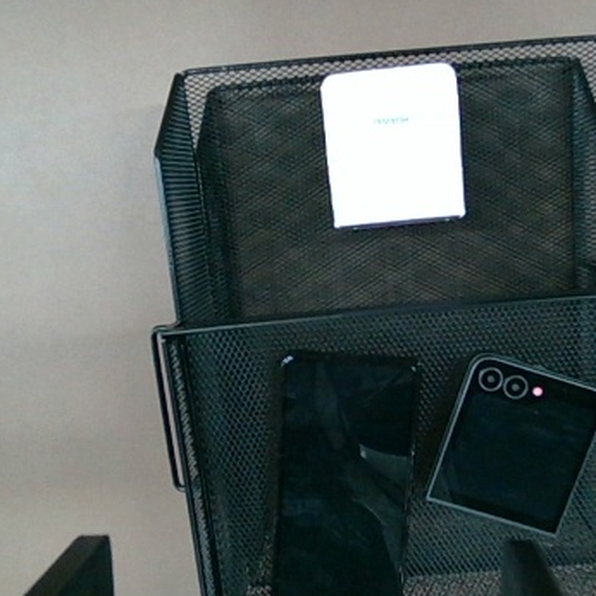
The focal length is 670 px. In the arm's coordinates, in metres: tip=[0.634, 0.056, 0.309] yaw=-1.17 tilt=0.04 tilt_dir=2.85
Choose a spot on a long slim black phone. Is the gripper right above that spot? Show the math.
Long slim black phone: pixel (347, 405)
Spot straight below the gripper: (341, 379)
Gap right in the image ≈ 0.003 m
Gap up in the image ≈ -0.013 m
Image right, in the arm's axes = (cos(yaw), sin(yaw)) = (cos(-1.17), sin(-1.17)) = (0.390, -0.921)
Image up, in the arm's axes = (-sin(yaw), cos(yaw)) = (0.921, 0.390)
Move = gap right · image right + gap up · image up = 0.003 · (0.390, -0.921) + (-0.013) · (0.921, 0.390) = (-0.011, -0.008) m
New position = tip + move = (0.634, 0.056) + (-0.011, -0.008) = (0.623, 0.048) m
Length of the move = √((-0.011)² + (-0.008)²) = 0.014 m
Lined up (within 0.02 m)? 0.014 < 0.02, so yes
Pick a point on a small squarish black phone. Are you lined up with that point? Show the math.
Small squarish black phone: pixel (522, 424)
Spot straight below the gripper: (341, 379)
Gap right in the image ≈ 0.091 m
Gap up in the image ≈ -0.021 m
Image right, in the arm's axes = (cos(yaw), sin(yaw)) = (cos(-1.17), sin(-1.17)) = (0.390, -0.921)
Image up, in the arm's axes = (-sin(yaw), cos(yaw)) = (0.921, 0.390)
Move = gap right · image right + gap up · image up = 0.091 · (0.390, -0.921) + (-0.021) · (0.921, 0.390) = (0.016, -0.092) m
New position = tip + move = (0.634, 0.056) + (0.016, -0.092) = (0.650, -0.036) m
Length of the move = √(0.016² + (-0.092)²) = 0.093 m
Lined up (within 0.02 m)? 0.093 ≥ 0.02, so no
